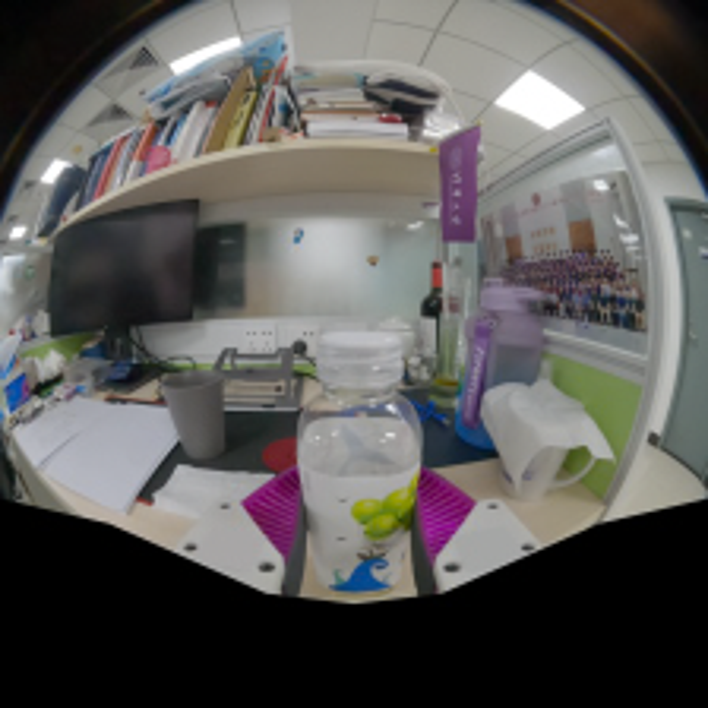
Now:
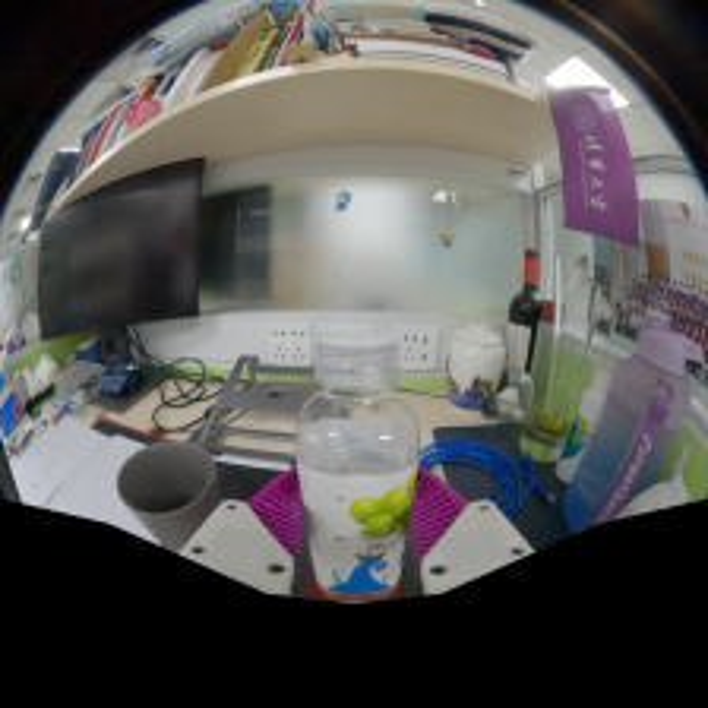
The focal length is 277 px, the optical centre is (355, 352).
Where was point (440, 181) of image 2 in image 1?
[368, 218]
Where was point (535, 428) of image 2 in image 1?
[439, 384]
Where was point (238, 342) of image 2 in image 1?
[221, 340]
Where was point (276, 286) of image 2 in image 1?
[249, 299]
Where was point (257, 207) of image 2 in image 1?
[235, 238]
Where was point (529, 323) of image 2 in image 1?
[434, 315]
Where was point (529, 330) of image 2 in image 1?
[434, 320]
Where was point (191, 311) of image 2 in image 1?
[185, 316]
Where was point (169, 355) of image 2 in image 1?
[164, 352]
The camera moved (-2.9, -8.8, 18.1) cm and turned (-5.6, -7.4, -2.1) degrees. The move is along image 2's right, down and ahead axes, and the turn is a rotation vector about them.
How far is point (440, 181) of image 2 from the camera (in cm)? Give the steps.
Match in image 1: (368, 218)
Lens distortion: too large to triangulate
Depth ≈ 42.3 cm
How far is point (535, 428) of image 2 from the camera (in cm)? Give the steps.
Match in image 1: (439, 384)
Lens distortion: too large to triangulate
Depth ≈ 32.4 cm
